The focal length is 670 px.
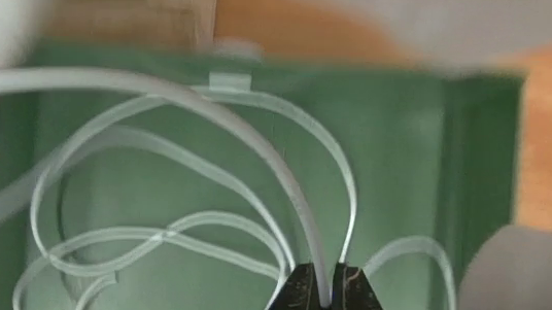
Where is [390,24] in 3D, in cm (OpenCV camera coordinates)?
(4.5, -5.0, 25.9)

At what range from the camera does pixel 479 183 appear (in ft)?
0.748

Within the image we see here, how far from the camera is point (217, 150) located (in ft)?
0.841

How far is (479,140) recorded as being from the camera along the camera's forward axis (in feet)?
0.757

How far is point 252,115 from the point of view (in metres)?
0.258

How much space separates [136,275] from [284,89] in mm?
89

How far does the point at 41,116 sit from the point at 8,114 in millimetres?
11

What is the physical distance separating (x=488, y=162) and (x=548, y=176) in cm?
5.2

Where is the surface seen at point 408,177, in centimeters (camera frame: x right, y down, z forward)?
(5.2, 0.9, 25.5)

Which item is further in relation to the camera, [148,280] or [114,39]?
[148,280]

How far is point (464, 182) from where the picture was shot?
0.243 metres

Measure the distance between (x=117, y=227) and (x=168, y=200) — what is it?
0.070ft

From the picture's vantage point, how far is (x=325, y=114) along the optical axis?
25.7 cm

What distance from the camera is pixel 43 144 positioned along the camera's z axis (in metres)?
0.256

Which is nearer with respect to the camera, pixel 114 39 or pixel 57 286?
pixel 114 39

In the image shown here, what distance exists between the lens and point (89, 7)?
0.679 ft
